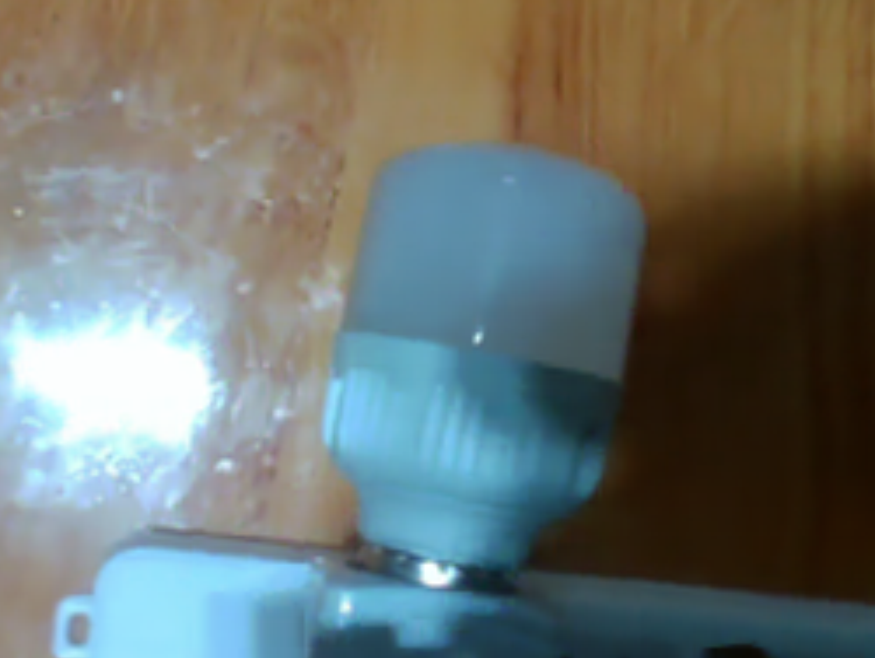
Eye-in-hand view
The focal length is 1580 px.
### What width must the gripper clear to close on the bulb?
roughly 4.6 cm

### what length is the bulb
roughly 7.2 cm

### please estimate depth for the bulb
roughly 25.1 cm

